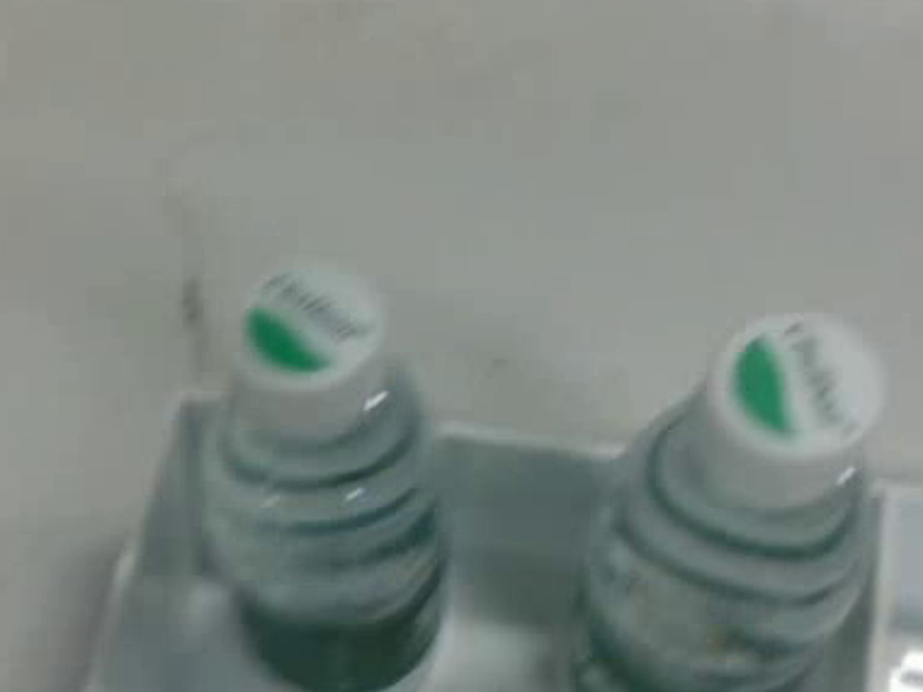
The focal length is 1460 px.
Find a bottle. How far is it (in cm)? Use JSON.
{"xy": [729, 545], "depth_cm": 29.9}
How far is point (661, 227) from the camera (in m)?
0.503
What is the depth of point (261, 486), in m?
0.317
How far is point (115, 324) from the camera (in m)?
0.514
